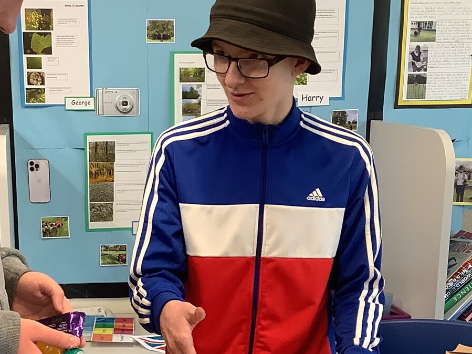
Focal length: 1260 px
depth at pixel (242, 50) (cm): 244
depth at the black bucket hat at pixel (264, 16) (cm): 239
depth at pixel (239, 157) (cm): 260
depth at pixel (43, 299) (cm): 222
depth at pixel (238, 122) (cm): 260
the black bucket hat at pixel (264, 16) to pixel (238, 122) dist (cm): 27
